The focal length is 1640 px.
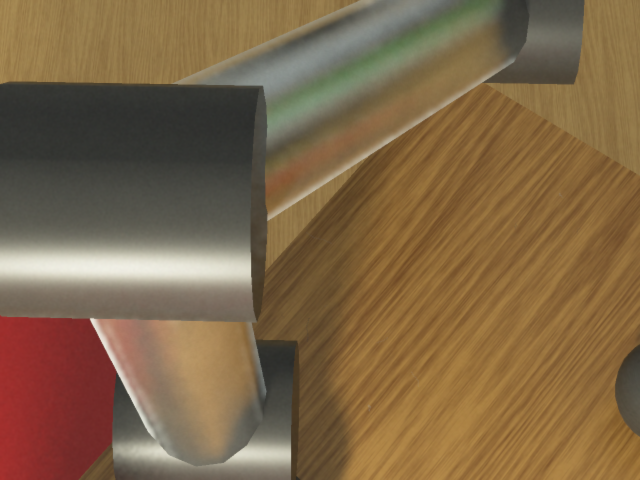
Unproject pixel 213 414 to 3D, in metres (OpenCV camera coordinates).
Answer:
(-0.037, 0.061, 0.575)

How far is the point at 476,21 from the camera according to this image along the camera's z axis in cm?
61.1

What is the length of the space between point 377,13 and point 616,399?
32.8cm

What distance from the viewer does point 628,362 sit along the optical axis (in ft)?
2.67

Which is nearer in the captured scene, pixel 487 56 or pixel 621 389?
pixel 487 56

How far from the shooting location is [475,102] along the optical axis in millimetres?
946

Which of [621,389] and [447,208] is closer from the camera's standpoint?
[621,389]

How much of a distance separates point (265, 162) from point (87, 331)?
0.43 m

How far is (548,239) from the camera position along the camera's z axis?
89.9 centimetres

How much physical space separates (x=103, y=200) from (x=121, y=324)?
0.226 feet

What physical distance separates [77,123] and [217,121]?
3.6cm

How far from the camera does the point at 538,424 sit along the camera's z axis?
84.4cm

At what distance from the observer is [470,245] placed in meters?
0.90

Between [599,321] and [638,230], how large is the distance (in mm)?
62

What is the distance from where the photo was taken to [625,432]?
84.1 cm

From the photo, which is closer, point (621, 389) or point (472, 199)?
point (621, 389)

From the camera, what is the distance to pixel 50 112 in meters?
0.42

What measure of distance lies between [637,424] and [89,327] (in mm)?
293

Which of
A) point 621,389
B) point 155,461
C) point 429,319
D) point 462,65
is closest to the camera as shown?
point 462,65

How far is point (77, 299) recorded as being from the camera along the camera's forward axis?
0.43m

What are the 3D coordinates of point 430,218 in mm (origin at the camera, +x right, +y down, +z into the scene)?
(61, -12, 908)

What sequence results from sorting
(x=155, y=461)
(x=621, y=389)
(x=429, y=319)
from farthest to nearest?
(x=429, y=319) → (x=621, y=389) → (x=155, y=461)

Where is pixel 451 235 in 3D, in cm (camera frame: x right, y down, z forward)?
(7.3, -0.2, 90.2)
